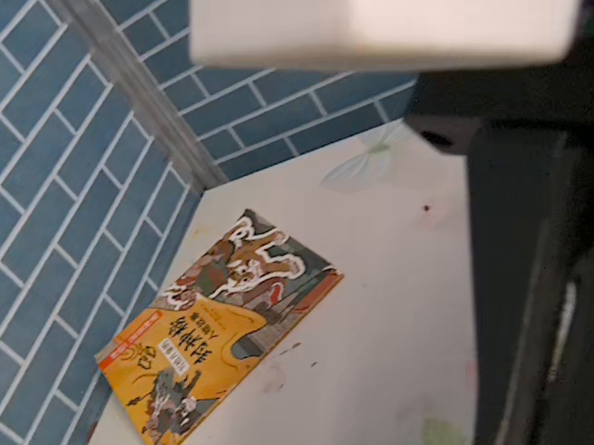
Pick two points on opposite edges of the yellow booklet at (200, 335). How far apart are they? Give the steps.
True size ≈ 22.8 cm
Edge pixels: (128, 411), (294, 240)
Size in the image = √((294 − 128)² + (411 − 240)²) = 238 px
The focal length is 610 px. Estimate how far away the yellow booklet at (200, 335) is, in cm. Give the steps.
Distance = focal length × true size ÷ size in the image = 610 × 22.8 ÷ 238 = 58.4 cm
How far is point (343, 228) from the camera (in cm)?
59.1
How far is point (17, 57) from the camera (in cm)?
66.4
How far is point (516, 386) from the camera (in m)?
0.114
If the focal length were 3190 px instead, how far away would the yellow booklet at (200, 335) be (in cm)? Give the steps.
Distance = focal length × true size ÷ size in the image = 3190 × 22.8 ÷ 238 = 305.6 cm
